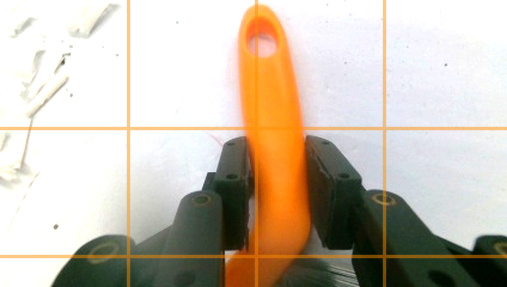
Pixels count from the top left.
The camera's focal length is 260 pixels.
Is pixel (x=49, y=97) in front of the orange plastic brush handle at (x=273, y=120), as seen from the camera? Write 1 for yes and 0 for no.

0

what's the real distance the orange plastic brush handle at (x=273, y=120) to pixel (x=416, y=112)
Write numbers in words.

seven centimetres

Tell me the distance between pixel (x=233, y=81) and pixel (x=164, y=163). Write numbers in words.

five centimetres

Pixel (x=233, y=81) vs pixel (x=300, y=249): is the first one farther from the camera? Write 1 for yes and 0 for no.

1

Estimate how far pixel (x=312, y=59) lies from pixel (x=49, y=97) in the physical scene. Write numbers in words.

thirteen centimetres

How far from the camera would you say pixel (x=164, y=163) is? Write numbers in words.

eleven centimetres

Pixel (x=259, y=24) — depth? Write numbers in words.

twelve centimetres

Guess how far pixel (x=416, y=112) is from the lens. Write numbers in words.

twelve centimetres

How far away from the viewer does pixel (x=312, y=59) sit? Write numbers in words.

thirteen centimetres

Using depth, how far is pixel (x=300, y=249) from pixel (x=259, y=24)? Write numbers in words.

ten centimetres

